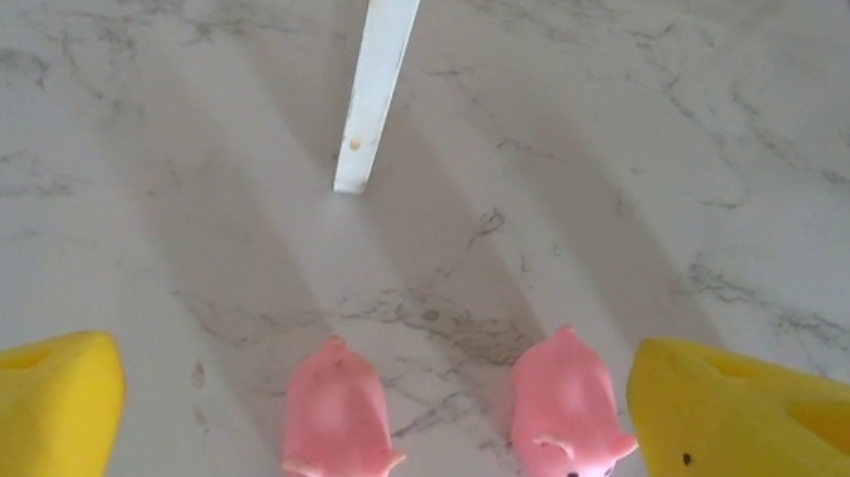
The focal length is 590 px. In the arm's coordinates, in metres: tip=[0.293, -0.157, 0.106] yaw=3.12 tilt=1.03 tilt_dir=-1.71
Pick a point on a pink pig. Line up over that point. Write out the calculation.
Pink pig: at (570, 441)
Where the gripper would land: (325, 420)
Offset right in the picture: about 0.070 m
Offset up in the picture: about -0.003 m
Picture right, in the arm's axes = (cos(yaw), sin(yaw)) = (cos(3.12), sin(3.12)) = (-1.000, 0.022)
Picture up, in the arm's axes = (-sin(yaw), cos(yaw)) = (-0.022, -1.000)
Move = offset right * picture right + offset up * picture up = 0.070 * (-1.000, 0.022) + (-0.003) * (-0.022, -1.000) = (-0.070, 0.005) m
Target = tip + move = (0.293, -0.157) + (-0.070, 0.005) = (0.223, -0.152) m
Length of the move = sqrt((-0.070)^2 + 0.005^2) = 0.070 m
Lined up before moving (within 0.02 m)? 0.070 >= 0.02, so no
